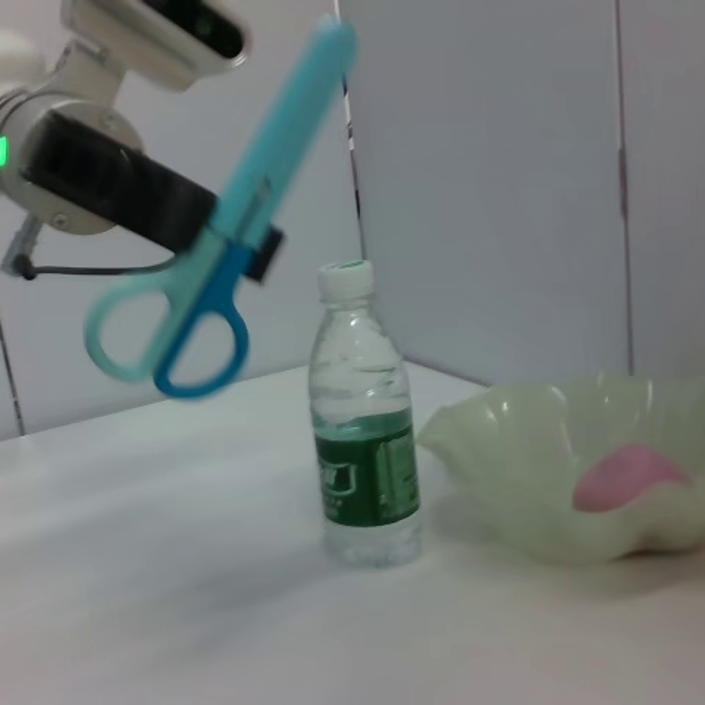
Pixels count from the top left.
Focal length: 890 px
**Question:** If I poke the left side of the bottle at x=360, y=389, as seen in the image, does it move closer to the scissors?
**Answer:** no

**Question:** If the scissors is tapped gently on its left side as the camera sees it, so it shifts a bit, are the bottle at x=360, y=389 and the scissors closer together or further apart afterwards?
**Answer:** closer together

